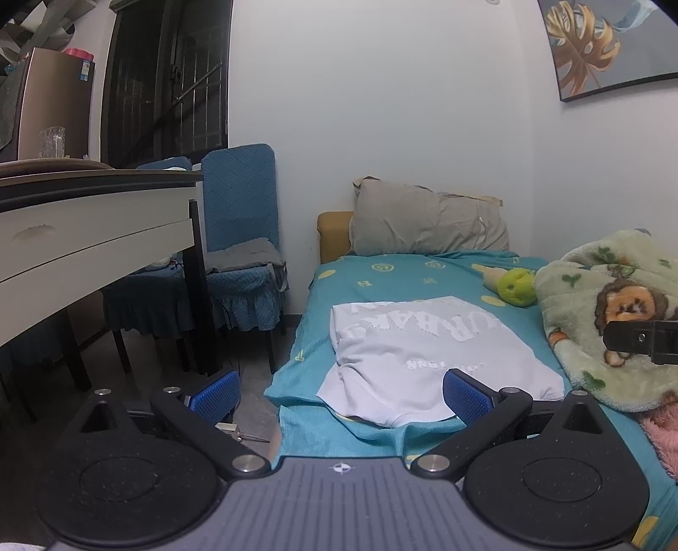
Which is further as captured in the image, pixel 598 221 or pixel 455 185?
pixel 455 185

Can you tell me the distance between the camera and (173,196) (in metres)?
0.644

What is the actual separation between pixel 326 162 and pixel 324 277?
618mm

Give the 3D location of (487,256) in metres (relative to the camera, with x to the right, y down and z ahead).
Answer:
(0.579, -0.158, 1.161)

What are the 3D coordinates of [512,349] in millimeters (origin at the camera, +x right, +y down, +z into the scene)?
(284, 91, 469)

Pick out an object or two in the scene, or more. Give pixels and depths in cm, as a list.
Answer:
- teal bed sheet (407,278): 97.4 cm
- white T-shirt (428,343): 47.7 cm

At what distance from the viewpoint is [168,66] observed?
125.3 centimetres

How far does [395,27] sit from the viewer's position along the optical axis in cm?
112.0

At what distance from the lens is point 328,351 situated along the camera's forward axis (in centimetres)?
56.5

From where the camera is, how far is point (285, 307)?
1.559 meters

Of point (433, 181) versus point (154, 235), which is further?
point (433, 181)

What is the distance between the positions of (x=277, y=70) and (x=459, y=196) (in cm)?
104.6

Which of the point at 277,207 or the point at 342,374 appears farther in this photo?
the point at 277,207

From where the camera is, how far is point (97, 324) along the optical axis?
142.2 cm

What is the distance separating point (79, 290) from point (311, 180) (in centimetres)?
116.2

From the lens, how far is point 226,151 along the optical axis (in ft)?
4.234

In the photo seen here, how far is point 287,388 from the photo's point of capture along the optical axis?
1.521 ft

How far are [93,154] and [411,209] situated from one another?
1.908 m
